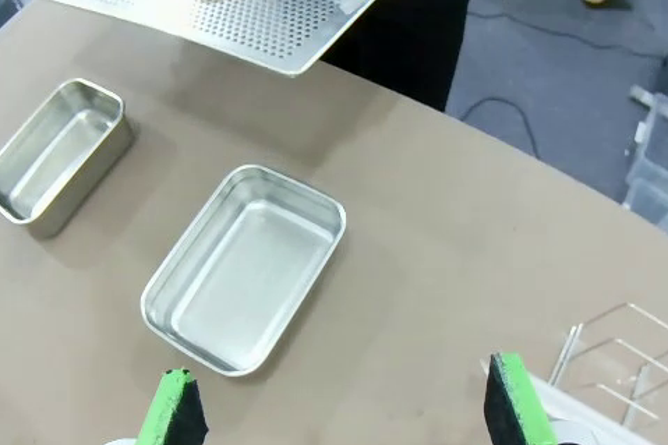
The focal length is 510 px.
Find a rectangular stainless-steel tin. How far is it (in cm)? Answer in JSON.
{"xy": [233, 281], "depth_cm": 49.2}
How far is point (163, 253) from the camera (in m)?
0.51
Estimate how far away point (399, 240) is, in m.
0.50
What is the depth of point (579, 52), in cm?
183.3
